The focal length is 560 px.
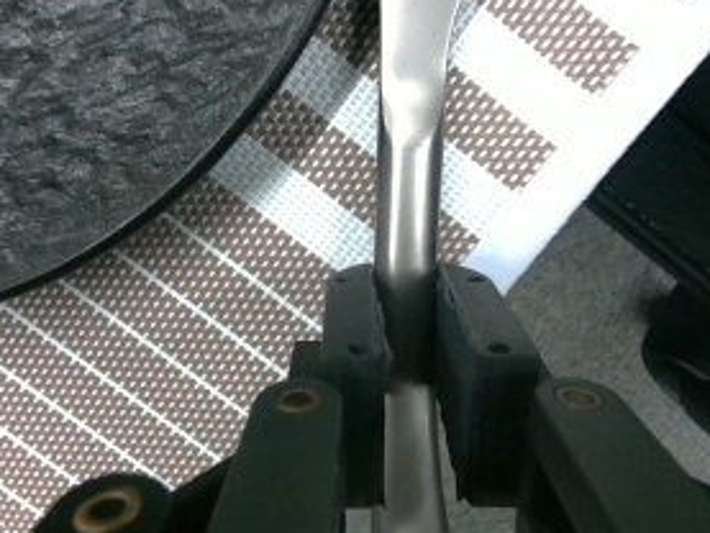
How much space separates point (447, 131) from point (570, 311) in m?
0.702

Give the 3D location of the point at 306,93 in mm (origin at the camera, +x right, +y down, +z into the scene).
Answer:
(-9, -33, 107)

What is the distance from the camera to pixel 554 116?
10.5cm

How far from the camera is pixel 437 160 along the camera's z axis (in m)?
0.088

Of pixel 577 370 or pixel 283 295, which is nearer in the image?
pixel 283 295

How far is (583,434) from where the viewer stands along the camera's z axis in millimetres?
63

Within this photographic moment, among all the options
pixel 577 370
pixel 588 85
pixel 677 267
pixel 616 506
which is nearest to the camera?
pixel 616 506

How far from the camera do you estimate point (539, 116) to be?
0.105 meters

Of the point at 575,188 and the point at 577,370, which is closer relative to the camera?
the point at 575,188

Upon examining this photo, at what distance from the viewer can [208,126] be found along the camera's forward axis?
0.088 m

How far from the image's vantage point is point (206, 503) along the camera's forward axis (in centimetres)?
6.5

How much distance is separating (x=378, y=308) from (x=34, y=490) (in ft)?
0.327

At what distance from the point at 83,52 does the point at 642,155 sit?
24.1 centimetres

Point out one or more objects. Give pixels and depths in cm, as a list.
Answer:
- striped placemat [134, 349]: 11.9 cm
- silver metal utensil [411, 131]: 8.5 cm
- black textured plate [8, 106]: 9.7 cm

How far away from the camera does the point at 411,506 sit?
0.299 feet

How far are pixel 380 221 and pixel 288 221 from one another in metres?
0.027

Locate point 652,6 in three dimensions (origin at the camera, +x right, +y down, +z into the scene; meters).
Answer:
(0.054, -0.047, 0.100)

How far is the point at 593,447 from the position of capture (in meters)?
0.061
